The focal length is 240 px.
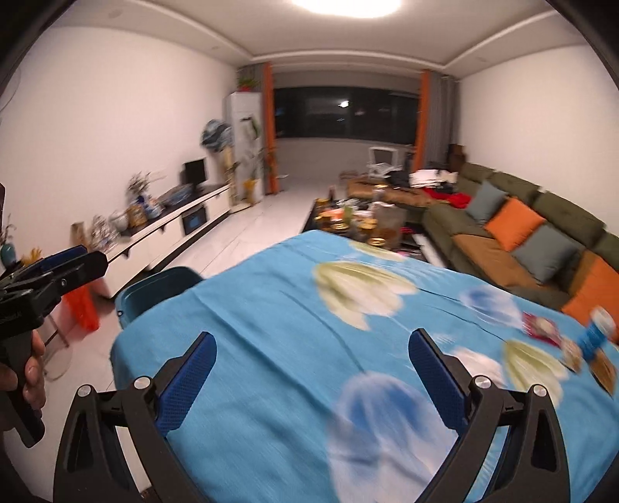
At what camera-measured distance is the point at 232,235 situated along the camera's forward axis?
2394 mm

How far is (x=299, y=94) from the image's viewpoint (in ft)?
12.20

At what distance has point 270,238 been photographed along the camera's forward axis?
2.34 metres

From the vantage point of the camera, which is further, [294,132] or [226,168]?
[294,132]

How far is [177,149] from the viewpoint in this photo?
2140mm

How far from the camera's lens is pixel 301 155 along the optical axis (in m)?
4.44

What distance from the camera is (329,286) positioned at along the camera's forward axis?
0.36 meters

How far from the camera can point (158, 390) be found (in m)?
0.06

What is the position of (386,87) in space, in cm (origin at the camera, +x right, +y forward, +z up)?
(143.8, 337.8, 349.1)

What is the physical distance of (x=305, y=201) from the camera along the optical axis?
355.2 centimetres

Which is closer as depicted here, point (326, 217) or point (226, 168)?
point (326, 217)

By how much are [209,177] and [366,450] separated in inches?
134.23

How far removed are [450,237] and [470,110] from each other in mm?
2582

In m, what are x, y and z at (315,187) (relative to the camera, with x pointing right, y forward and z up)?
(0.080, 4.367, 1.591)

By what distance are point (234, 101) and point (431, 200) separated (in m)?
2.96

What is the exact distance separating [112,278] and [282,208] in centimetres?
241.6

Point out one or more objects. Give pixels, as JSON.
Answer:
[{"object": "cup", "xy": [597, 332]}, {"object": "wrapper", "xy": [539, 327]}, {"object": "brown packet", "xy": [603, 367]}]

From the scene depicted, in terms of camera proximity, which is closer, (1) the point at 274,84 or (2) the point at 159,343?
(2) the point at 159,343
